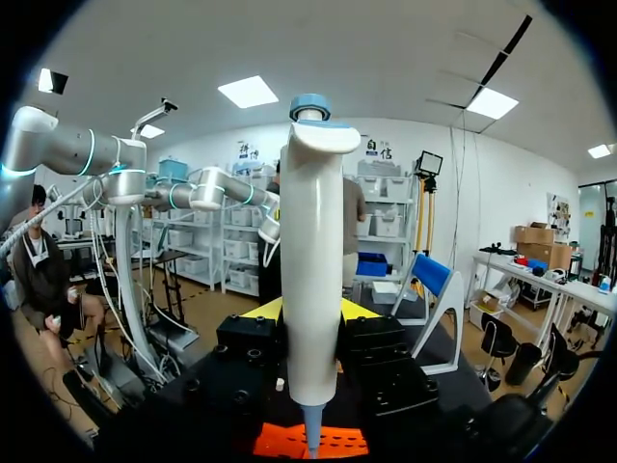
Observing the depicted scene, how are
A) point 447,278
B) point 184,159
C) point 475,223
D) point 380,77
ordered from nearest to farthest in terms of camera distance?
point 447,278, point 380,77, point 475,223, point 184,159

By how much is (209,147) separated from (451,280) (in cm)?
394.5

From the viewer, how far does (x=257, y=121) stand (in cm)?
288.6

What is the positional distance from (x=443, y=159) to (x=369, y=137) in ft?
3.73

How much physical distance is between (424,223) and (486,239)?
1.17m

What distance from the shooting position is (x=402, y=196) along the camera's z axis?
6.640 feet

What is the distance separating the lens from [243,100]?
220.6 cm

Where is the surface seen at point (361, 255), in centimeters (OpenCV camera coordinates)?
(62.9, 38.1, 257.2)

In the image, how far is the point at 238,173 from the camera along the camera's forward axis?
3.06 m

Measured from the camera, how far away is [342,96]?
2151 millimetres

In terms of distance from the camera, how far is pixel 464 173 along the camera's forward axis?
7.506 feet

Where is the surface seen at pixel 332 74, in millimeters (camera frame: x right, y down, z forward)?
(208, -1602, 1723)

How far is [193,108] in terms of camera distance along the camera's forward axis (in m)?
2.27

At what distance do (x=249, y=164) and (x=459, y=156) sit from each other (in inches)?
127.58

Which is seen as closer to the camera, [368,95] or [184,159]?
[368,95]

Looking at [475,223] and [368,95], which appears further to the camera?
[475,223]

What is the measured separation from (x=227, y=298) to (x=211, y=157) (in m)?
2.43

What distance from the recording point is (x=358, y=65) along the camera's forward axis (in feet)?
4.95

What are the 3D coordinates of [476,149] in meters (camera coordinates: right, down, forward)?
(2.533, -1.181, 2.206)

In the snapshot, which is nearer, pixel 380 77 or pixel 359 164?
pixel 380 77

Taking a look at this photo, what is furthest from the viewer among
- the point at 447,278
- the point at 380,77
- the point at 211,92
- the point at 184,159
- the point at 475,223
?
the point at 184,159

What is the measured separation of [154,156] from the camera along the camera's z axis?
3.67 m

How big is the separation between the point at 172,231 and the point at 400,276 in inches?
135.54
